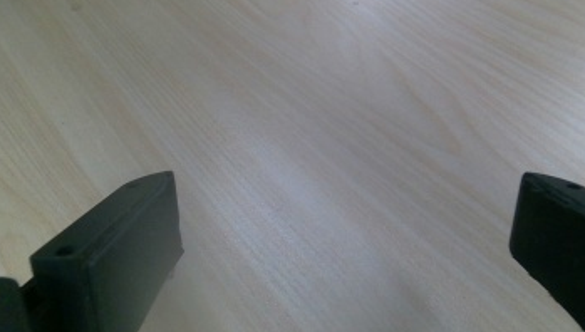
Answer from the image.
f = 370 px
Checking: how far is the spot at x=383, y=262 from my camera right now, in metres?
The spot at x=383, y=262 has a depth from the camera of 0.139 m.
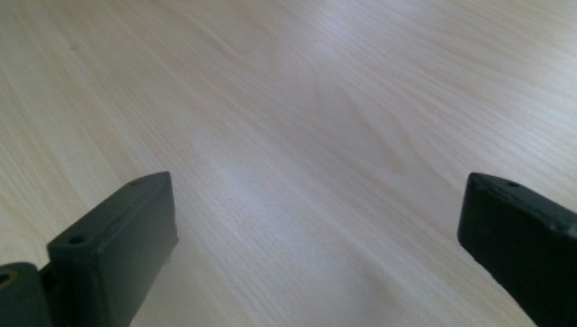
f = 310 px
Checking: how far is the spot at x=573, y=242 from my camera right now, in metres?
The spot at x=573, y=242 has a depth from the camera of 0.061 m.
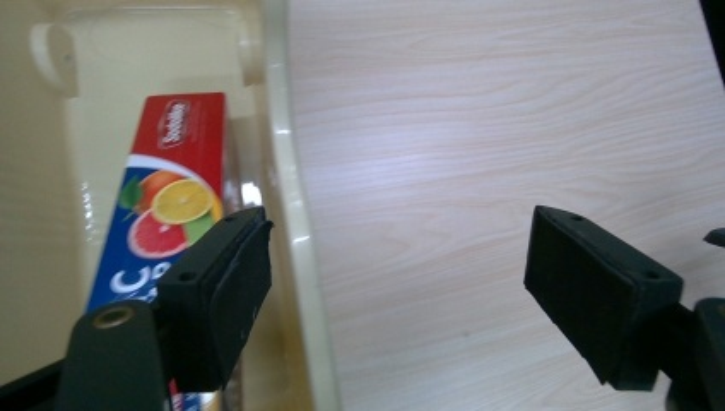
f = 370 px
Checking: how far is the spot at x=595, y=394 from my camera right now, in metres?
The spot at x=595, y=394 has a depth from the camera of 0.352 m.
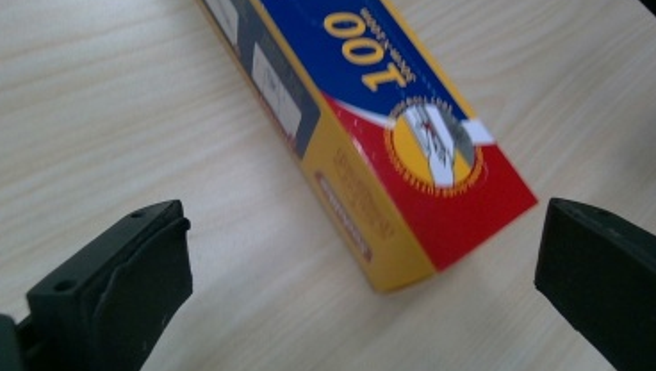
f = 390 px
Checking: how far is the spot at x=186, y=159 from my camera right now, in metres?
The spot at x=186, y=159 has a depth from the camera of 0.164 m.
